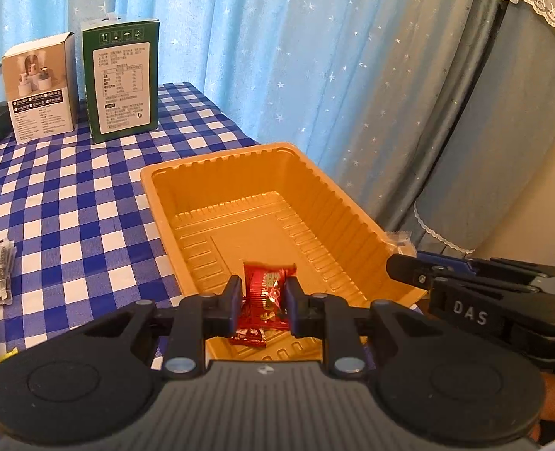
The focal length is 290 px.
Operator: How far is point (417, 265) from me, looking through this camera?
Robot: 17.3 cm
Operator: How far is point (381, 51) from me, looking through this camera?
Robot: 82.8 cm
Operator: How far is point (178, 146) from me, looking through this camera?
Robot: 44.8 cm
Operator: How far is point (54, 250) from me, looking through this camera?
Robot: 26.6 cm
